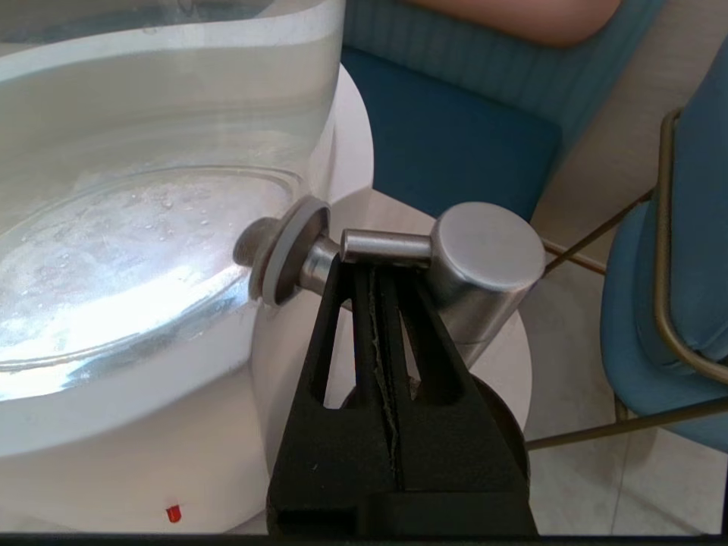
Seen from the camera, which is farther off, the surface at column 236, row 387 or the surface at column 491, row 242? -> The surface at column 236, row 387 is more distant.
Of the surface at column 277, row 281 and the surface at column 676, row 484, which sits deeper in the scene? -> The surface at column 676, row 484 lies farther out.
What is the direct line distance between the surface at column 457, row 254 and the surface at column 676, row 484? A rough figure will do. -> My estimate is 1319 millimeters.
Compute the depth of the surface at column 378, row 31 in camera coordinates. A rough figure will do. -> Looks like 1073 millimeters.
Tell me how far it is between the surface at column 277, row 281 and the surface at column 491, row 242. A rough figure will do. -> About 54 millimeters, straight-line.
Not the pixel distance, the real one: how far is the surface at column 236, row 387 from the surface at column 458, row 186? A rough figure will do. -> 855 millimeters or so.
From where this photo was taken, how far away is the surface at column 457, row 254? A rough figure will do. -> Looks like 103 millimeters.
